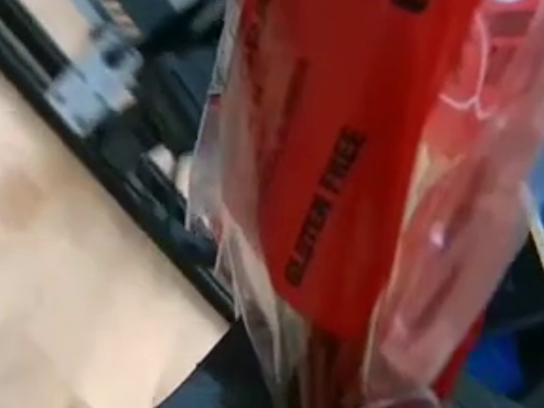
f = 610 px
Which object lies further away from the lens, pixel column 159, row 102 or pixel column 294, row 290? pixel column 159, row 102
Estimate the distance that separates pixel column 159, row 102 and pixel column 268, row 407. approximately 53.9 cm
Report the point-to-point distance between pixel column 290, row 14 and pixel column 384, row 183. approximately 2.6 cm
Work out how far pixel column 290, row 14 is from the camera's viewpoint. approximately 7.8 cm
Estimate, in the real 3D scene, the distance from pixel column 294, row 290 to pixel column 273, row 267. approximately 0.4 cm
Guess how far pixel column 384, row 183 is from the lens. approximately 6.9 cm
